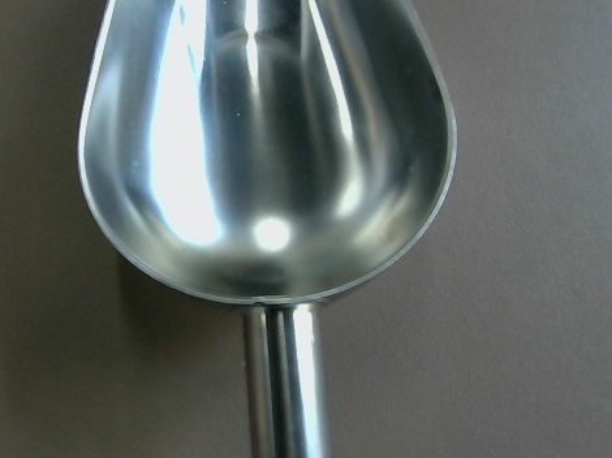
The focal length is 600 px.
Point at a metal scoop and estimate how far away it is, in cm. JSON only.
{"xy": [270, 134], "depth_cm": 18.2}
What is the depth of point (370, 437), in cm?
17.9
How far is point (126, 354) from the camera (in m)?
0.188
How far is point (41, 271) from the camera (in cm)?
19.4
